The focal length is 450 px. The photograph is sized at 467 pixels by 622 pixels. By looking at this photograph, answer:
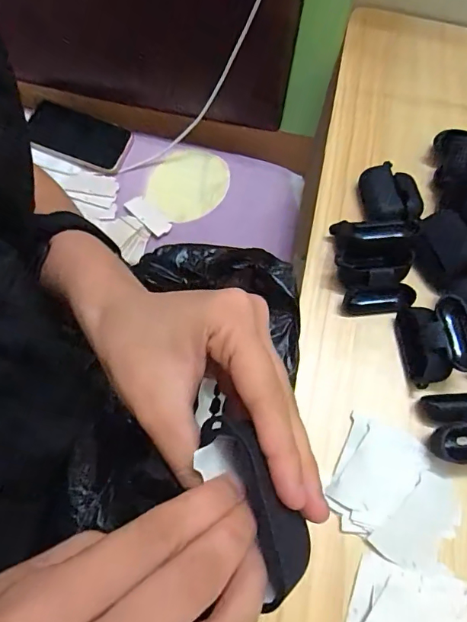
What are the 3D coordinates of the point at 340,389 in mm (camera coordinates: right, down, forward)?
(90, 65, 369)

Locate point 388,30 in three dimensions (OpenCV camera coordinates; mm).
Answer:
(198, -357, 551)

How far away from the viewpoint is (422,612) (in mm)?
305

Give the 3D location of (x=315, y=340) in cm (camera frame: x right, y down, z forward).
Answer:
(7.3, 2.5, 38.9)

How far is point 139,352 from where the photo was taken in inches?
7.39

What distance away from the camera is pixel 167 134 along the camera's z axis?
64.6cm

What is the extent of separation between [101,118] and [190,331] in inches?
21.90

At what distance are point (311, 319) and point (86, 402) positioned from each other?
0.195 meters

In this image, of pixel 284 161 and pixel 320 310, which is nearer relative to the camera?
pixel 320 310

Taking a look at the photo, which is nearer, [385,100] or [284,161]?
[385,100]

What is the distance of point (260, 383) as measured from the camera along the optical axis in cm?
17.5

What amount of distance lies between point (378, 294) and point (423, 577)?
21.7 cm

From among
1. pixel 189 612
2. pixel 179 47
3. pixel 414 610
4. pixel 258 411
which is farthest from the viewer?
pixel 179 47

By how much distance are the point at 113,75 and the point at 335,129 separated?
0.308m

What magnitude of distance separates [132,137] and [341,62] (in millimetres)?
306

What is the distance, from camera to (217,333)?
18.3 centimetres

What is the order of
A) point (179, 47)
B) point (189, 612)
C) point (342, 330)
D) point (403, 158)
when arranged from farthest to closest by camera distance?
point (179, 47)
point (403, 158)
point (342, 330)
point (189, 612)

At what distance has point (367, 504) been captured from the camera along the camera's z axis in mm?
327

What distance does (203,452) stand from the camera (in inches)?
6.94

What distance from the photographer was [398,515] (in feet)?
1.065

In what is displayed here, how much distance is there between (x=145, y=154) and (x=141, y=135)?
38 millimetres

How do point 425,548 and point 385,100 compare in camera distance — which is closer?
point 425,548

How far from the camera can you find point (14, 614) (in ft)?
0.412
